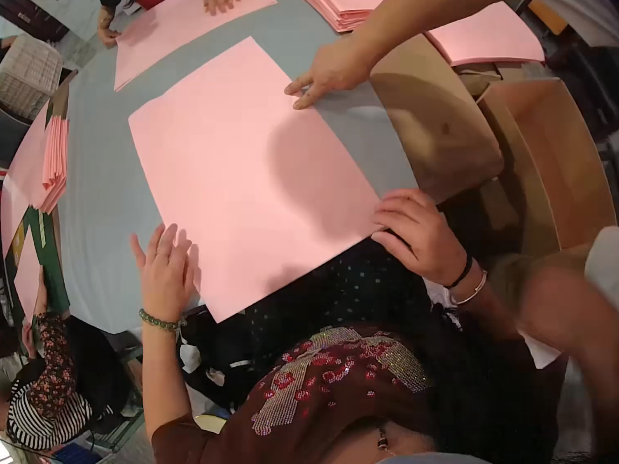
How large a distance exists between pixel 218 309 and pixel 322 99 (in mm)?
418

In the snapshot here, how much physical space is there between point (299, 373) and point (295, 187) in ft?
0.899

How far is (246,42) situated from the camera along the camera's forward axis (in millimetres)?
425

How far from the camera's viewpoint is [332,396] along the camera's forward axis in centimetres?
21.7

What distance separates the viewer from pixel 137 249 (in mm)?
324

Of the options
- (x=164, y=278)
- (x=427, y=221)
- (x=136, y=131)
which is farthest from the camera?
(x=136, y=131)

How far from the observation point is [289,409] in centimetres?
21.2

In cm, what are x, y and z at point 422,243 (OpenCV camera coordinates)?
(12.4, 1.2, 26.0)

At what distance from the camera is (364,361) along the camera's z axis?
0.251m

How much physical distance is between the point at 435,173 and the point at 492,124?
0.242 m

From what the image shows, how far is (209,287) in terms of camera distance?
404 millimetres

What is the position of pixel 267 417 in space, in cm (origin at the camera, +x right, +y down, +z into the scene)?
(-4.0, 18.7, 20.4)

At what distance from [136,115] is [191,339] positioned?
61.2 centimetres

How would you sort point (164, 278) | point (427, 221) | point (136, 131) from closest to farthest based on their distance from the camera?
point (427, 221), point (164, 278), point (136, 131)

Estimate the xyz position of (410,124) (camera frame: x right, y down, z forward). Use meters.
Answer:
(0.178, -0.187, 0.393)

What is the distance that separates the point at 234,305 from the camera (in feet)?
1.315

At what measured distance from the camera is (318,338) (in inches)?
13.72

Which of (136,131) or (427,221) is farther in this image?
(136,131)

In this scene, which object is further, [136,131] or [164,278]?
[136,131]

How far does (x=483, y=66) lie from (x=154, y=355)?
91.1 centimetres

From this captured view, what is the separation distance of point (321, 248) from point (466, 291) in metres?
0.224

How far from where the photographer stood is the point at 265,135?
0.413 metres
